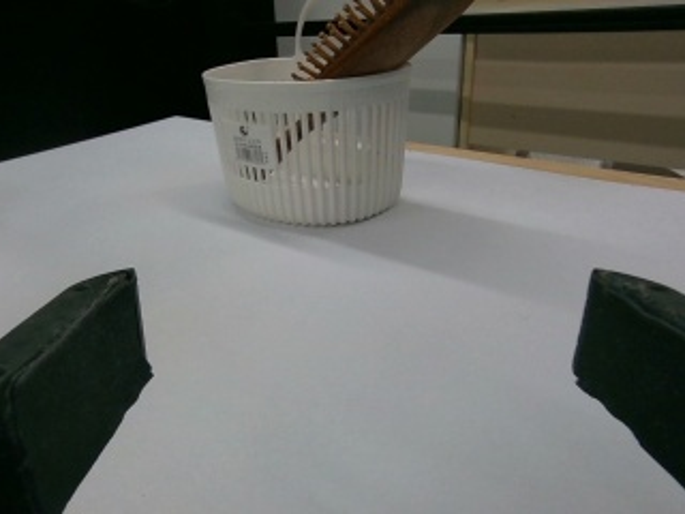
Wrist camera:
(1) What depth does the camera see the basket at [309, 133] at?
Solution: 0.299 m.
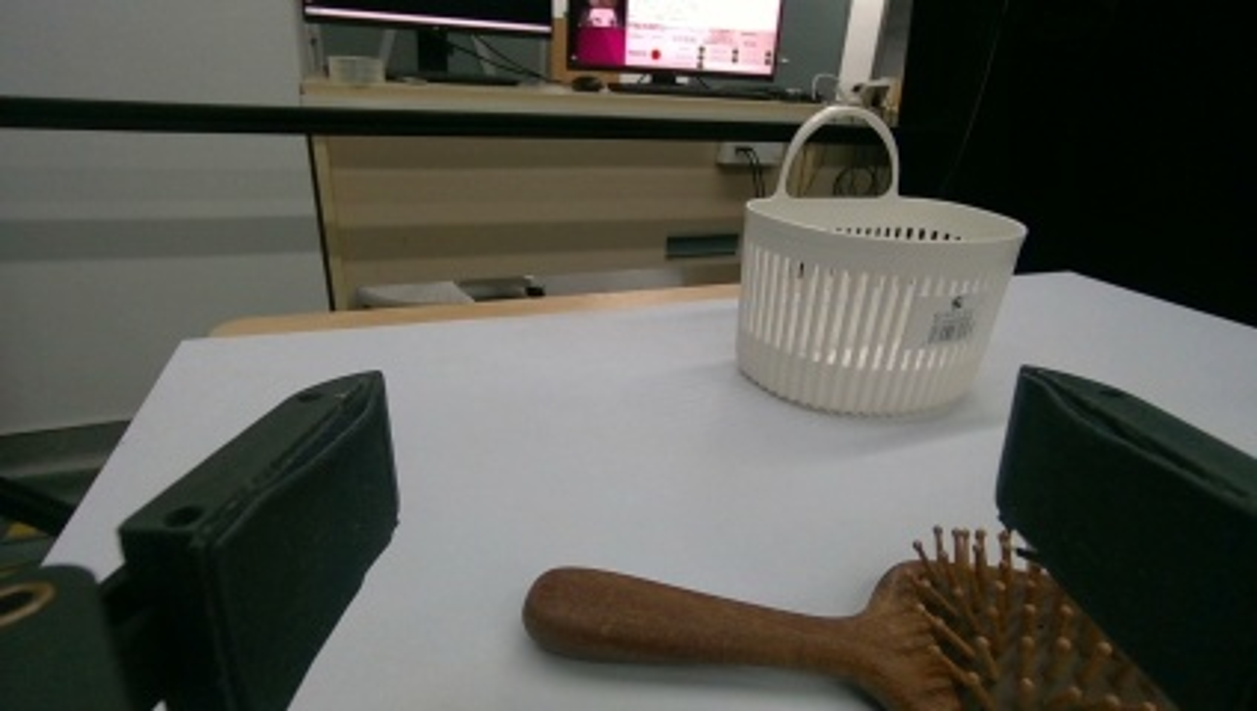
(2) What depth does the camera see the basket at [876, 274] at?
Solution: 0.319 m.
